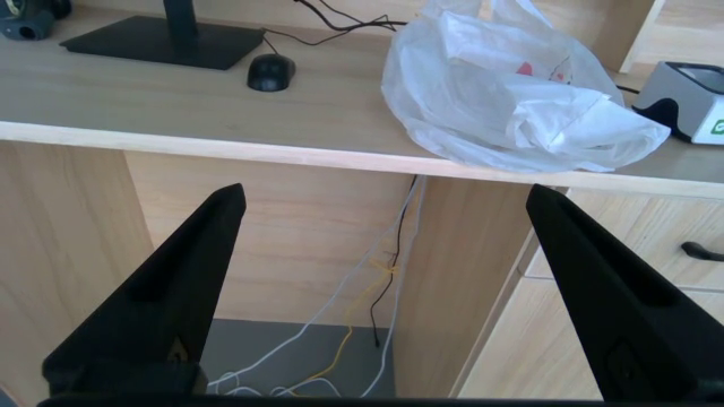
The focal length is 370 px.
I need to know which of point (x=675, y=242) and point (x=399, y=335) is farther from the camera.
Point (x=399, y=335) is farther.

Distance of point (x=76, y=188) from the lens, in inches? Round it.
Its depth is about 28 in.

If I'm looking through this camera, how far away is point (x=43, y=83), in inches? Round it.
Estimated at 16 in.

